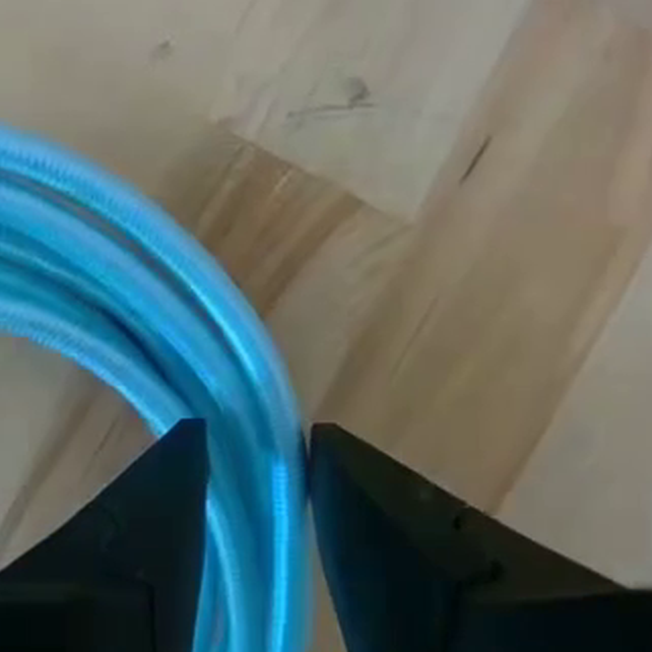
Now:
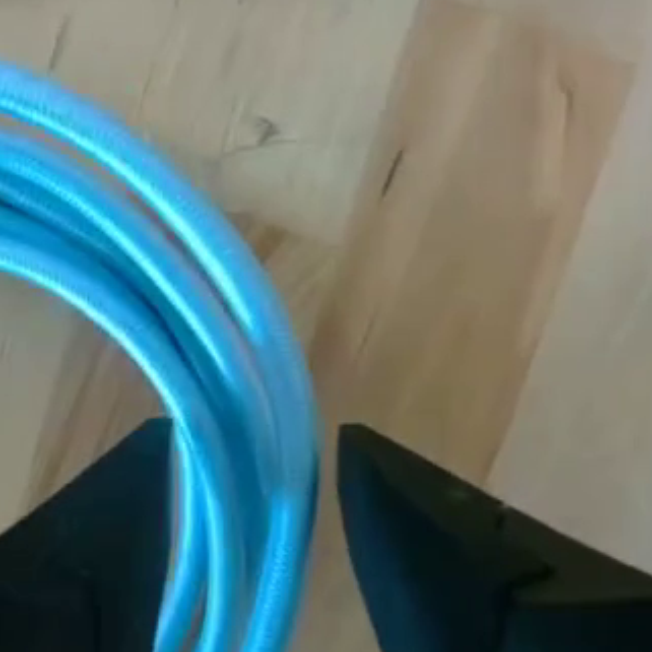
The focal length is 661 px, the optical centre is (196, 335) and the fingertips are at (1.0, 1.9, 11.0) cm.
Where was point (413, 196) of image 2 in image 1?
[492, 185]
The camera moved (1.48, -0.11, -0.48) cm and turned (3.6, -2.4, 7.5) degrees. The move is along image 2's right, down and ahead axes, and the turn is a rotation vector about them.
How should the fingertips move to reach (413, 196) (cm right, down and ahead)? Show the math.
Match in image 1: (492, 185)
Lens distortion: small
Without the rotation = (492, 185) rotated by (-3.6, 2.4, -7.5) degrees = (502, 186)
Disparity in x = 502 - 413 = 89 px
Pixels from centre = 502 - 196 = 306 px
Depth = (focal length × move right - pixels from centre × move ahead) / disparity = (661 × 1.48 - 306 × (-0.48)) / 89 = (978.28 - (-146.88)) / 89 = 1125.16 / 89 = 12.6 cm
Right of the camera = (x - centre x) × depth / focal length = (413 - 196) × 12.6 / 661 = 4.1 cm
Down from the camera = (y - centre y) × depth / focal length = (196 - 335) × 12.6 / 661 = -2.6 cm
Offset = (right, down, depth) - fingertips = (4.1, -2.6, 12.6) - (1.0, 1.9, 11.0) = (3.1, -4.5, 1.6) cm
Between the fingers? no
